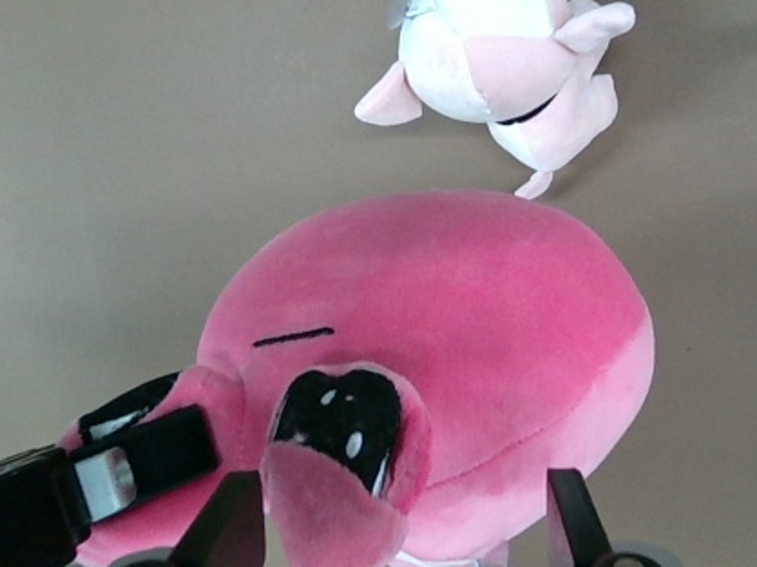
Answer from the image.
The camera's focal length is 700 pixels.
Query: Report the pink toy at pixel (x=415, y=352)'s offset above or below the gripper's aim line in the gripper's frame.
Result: Up 2.1 cm
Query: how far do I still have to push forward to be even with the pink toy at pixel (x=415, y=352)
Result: 4.9 cm
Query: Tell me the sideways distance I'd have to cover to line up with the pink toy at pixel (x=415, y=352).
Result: Right 0.1 cm
